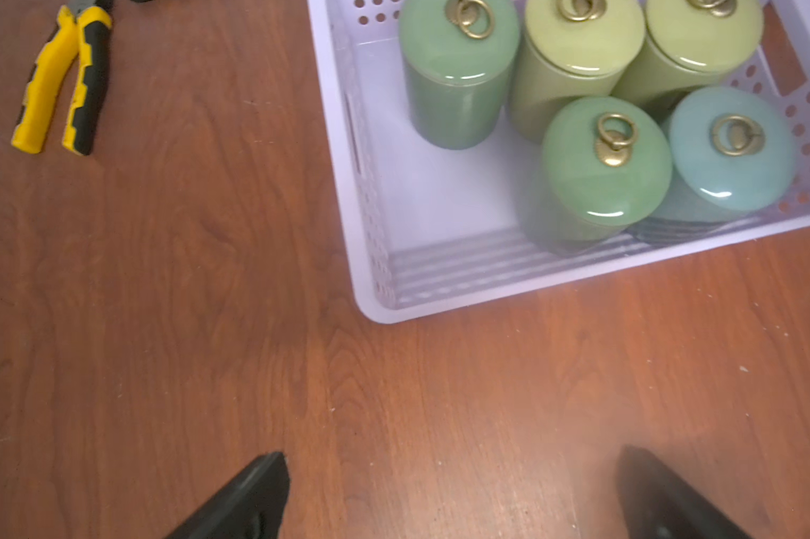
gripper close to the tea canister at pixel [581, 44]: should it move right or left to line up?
right
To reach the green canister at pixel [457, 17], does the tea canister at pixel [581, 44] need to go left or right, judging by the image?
left
